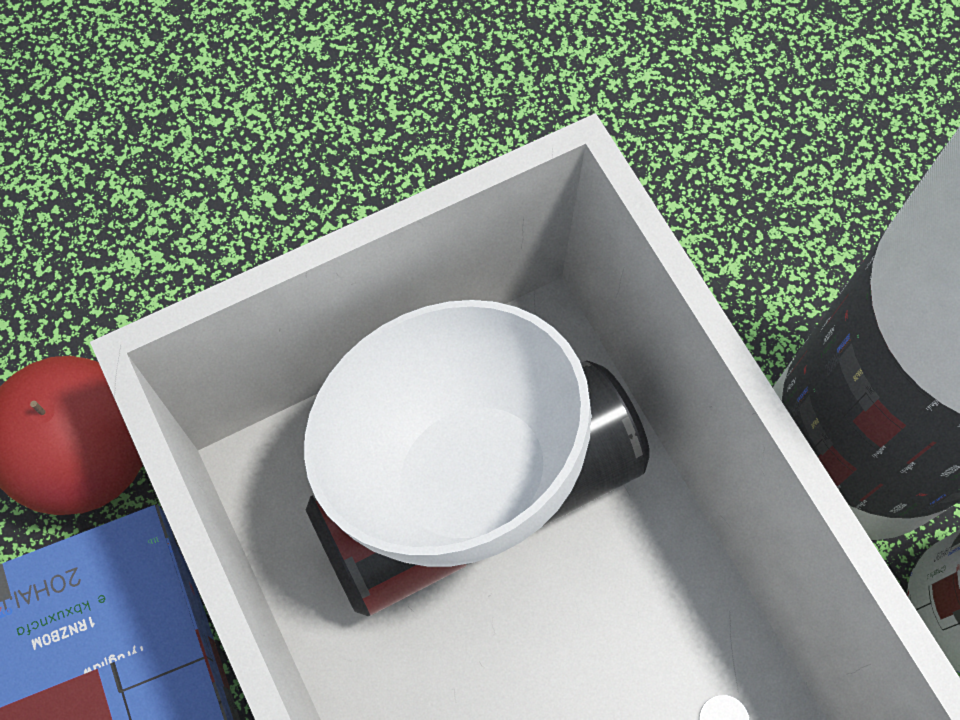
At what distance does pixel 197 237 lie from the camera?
558mm

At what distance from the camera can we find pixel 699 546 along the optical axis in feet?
1.659

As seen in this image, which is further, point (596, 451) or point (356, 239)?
point (596, 451)

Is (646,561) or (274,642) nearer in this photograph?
(274,642)

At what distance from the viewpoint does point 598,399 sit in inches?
18.61

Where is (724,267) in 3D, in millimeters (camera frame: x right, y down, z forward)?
(114, -43, 556)

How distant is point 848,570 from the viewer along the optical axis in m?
0.391

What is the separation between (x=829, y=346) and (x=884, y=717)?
13.2 cm

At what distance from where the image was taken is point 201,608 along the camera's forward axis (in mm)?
491

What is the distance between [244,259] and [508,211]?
0.505 ft

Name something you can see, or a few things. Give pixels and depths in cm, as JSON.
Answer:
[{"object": "bowl", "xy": [449, 433], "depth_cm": 46.4}]

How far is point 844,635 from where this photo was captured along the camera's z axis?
42.1 centimetres

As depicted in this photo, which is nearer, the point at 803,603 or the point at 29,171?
the point at 803,603

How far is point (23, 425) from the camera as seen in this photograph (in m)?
0.462

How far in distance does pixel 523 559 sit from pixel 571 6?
0.936 feet

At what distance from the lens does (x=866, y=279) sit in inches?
15.31

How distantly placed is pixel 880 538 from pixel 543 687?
0.157m

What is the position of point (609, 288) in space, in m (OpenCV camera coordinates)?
(0.053, -0.029, 0.492)
